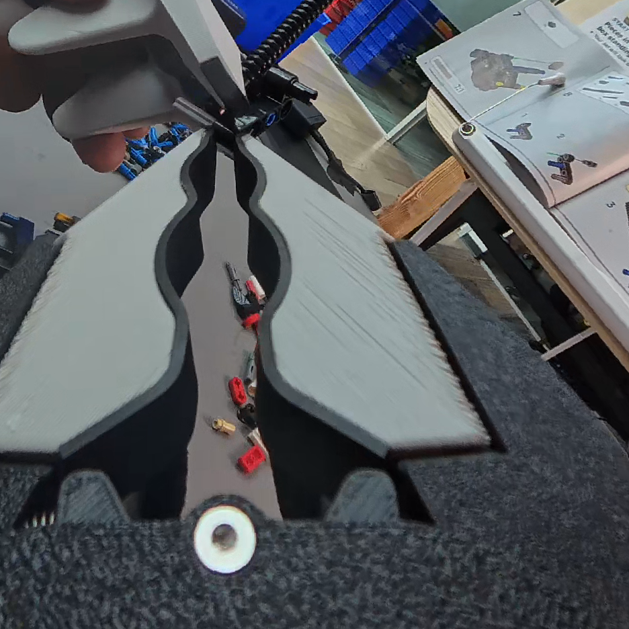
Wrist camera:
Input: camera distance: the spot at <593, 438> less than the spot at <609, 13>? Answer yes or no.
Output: Yes.
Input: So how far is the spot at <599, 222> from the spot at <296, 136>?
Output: 0.349 metres.
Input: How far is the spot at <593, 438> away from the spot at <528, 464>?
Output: 0.010 metres.
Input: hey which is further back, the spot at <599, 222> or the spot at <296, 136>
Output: The spot at <296, 136>.
